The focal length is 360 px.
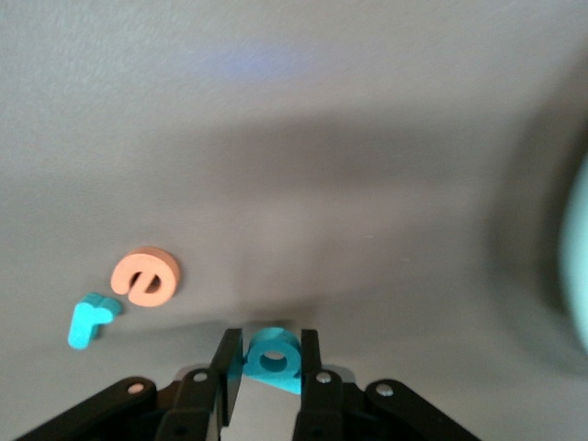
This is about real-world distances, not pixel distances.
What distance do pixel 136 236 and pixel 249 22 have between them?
0.096 m

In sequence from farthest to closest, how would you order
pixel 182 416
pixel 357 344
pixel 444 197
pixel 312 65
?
pixel 357 344, pixel 444 197, pixel 312 65, pixel 182 416

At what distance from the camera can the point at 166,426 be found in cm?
8.8

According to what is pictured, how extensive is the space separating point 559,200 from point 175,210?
0.167 metres

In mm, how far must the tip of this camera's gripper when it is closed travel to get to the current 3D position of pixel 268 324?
12

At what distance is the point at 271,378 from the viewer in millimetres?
146

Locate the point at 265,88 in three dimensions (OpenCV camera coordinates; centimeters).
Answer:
(-1.2, -5.1, 13.5)

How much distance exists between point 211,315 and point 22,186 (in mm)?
94

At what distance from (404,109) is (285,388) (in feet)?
0.409

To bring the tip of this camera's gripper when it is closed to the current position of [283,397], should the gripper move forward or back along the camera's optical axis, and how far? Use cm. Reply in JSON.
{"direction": "forward", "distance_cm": 2.1}

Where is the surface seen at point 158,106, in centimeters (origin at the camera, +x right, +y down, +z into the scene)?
(-5.2, -4.4, 13.5)

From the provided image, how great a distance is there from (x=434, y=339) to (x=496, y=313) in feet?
0.107

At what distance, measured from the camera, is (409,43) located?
0.133 m

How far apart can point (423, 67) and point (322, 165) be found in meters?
0.054

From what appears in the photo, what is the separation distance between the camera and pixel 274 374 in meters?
0.145

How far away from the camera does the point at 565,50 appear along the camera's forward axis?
0.137m

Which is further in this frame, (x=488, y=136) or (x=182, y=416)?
(x=488, y=136)

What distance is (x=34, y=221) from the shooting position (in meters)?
0.146

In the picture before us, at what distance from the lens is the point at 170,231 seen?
151mm

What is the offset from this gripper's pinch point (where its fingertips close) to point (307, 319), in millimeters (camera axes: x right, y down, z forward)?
(16, -13, 6)

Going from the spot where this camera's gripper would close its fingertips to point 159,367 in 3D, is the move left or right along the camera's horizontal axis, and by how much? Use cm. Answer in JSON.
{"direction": "left", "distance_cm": 5.7}

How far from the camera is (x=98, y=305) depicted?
15.3 centimetres

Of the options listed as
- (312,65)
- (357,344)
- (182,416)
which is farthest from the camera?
(357,344)

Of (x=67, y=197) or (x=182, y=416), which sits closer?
(x=182, y=416)

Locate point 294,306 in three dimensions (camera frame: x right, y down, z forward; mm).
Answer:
(-1, 40, 167)

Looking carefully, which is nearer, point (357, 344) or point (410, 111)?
point (410, 111)

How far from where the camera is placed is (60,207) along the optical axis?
0.475 feet
